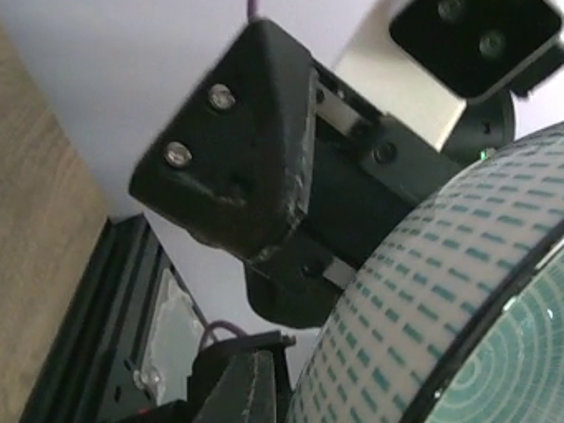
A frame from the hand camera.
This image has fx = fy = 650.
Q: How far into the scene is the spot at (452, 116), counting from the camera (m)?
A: 0.230
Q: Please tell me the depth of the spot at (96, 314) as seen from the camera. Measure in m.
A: 0.549
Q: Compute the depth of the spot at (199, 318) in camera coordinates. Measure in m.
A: 0.775
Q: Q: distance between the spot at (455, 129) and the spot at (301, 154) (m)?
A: 0.160
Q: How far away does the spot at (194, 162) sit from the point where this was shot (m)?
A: 0.189
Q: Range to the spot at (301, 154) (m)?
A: 0.148
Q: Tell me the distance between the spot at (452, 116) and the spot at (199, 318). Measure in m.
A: 0.589
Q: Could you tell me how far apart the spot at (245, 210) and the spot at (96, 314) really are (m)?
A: 0.433
